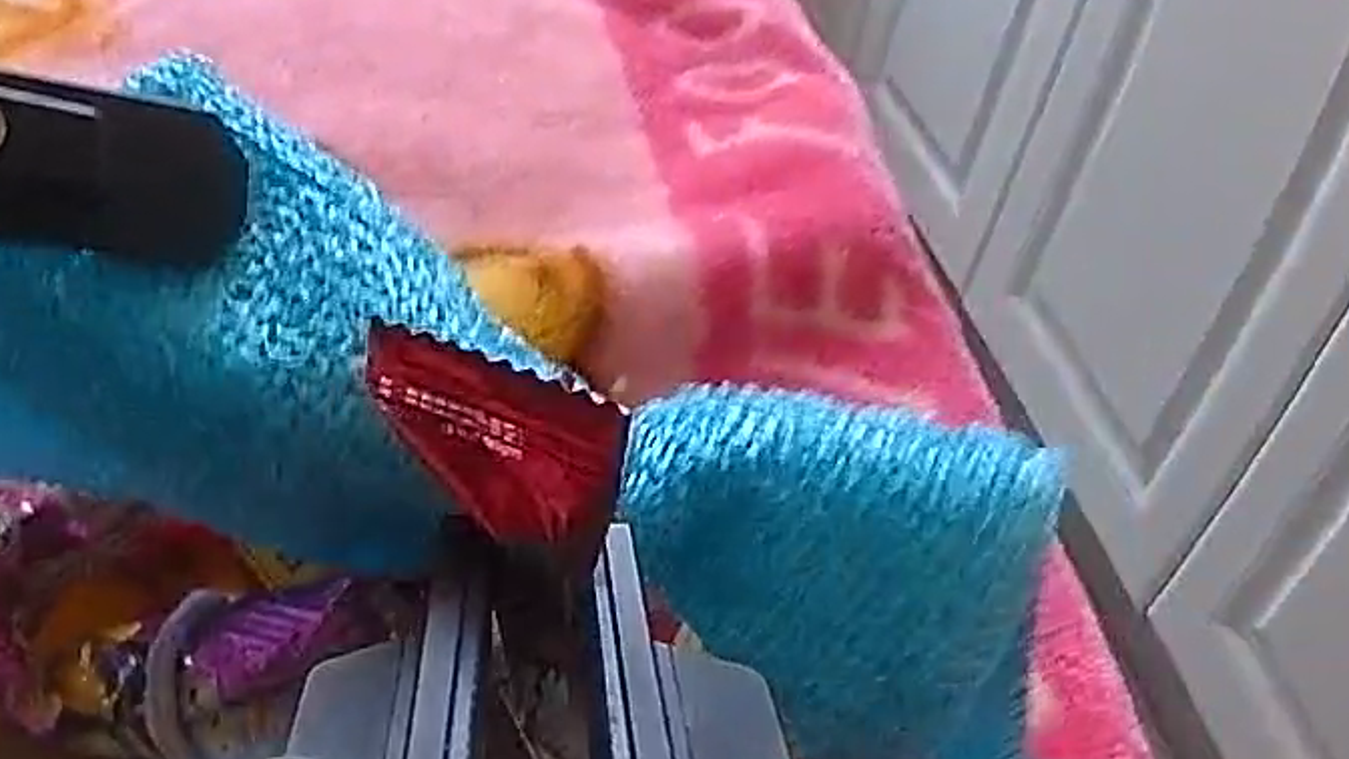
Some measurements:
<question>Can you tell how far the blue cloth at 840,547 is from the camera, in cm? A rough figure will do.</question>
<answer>15 centimetres</answer>
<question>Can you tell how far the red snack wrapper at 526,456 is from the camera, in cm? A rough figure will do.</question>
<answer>11 centimetres</answer>
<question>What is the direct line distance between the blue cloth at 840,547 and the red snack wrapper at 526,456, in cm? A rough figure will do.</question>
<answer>6 centimetres</answer>
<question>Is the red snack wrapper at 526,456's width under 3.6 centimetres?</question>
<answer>yes</answer>
